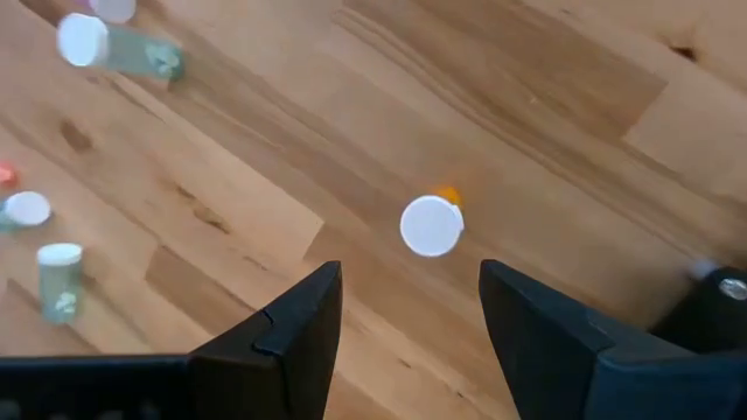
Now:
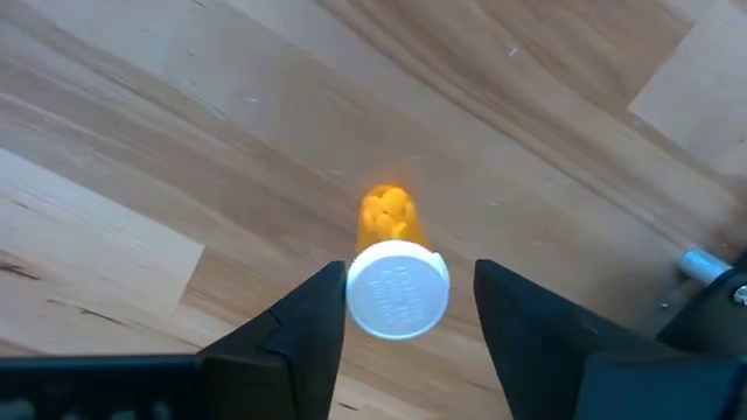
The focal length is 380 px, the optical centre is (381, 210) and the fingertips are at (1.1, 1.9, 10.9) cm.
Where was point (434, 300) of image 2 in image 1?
[450, 234]
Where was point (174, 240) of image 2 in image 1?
[305, 213]
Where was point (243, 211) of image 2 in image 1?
[350, 198]
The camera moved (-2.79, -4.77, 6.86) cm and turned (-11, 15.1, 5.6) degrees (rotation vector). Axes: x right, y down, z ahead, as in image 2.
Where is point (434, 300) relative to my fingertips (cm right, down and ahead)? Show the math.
In image 1: (450, 234)
Lens distortion: small
Corrected for the turn = (450, 234) rotated by (11, -15.1, -5.6) degrees = (347, 159)
Shift in y = 159 - 300 = -141 px
Pixels from centre = 159 - 210 = -51 px
Depth = (focal length * move down - pixels from centre * move ahead) / shift = (380 * (-4.77) - (-51) * 6.86) / (-141) = (-1812.6 - (-349.86)) / (-141) = -1462.74 / (-141) = 10.4 cm
Right of the camera = (x - centre x) * depth / focal length = (434 - 381) * 10.4 / 380 = 1.5 cm
Down from the camera = (y - centre y) * depth / focal length = (300 - 210) * 10.4 / 380 = 2.5 cm
Offset = (right, down, depth) - fingertips = (1.5, 2.5, 10.4) - (1.1, 1.9, 10.9) = (0.4, 0.6, -0.5) cm
Would closing now pinch that exact spot? yes
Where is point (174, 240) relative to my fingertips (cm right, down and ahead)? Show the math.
In image 1: (305, 213)
Lens distortion: small
Corrected for the turn = (305, 213) rotated by (11, -15.1, -5.6) degrees = (187, 149)
Shift in y = 149 - 240 = -91 px
Pixels from centre = 149 - 210 = -61 px
Depth = (focal length * move down - pixels from centre * move ahead) / shift = (380 * (-4.77) - (-61) * 6.86) / (-91) = (-1812.6 - (-418.46)) / (-91) = -1394.14 / (-91) = 15.3 cm
Right of the camera = (x - centre x) * depth / focal length = (174 - 381) * 15.3 / 380 = -8.3 cm
Down from the camera = (y - centre y) * depth / focal length = (240 - 210) * 15.3 / 380 = 1.2 cm
Offset = (right, down, depth) - fingertips = (-8.3, 1.2, 15.3) - (1.1, 1.9, 10.9) = (-9.4, -0.7, 4.4) cm
Would closing now pinch that exact spot? no
